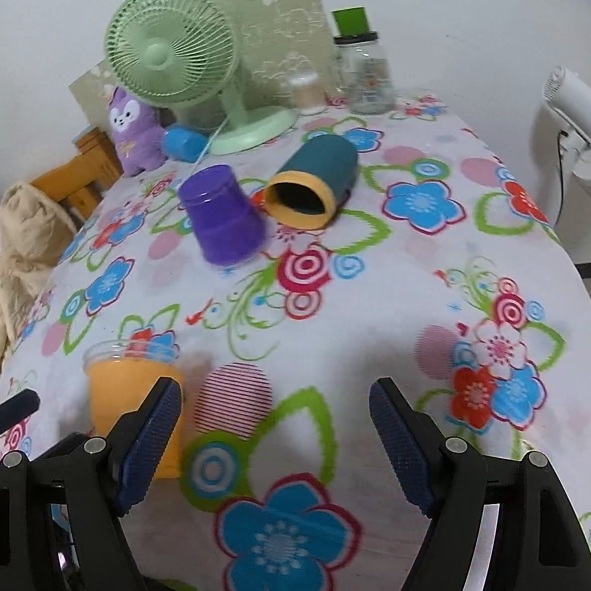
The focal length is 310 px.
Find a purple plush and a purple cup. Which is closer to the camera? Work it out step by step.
Purple plush: at (135, 131), depth ≈ 51.7 cm
Purple cup: at (227, 226), depth ≈ 25.6 cm
Compare the depths: 25.6 < 51.7
Answer: purple cup
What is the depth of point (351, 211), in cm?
28.2
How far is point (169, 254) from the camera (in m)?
0.341
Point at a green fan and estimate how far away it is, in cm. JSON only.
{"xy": [172, 44], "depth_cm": 29.1}
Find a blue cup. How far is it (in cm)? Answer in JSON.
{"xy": [183, 144], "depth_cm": 47.9}
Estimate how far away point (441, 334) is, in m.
0.180
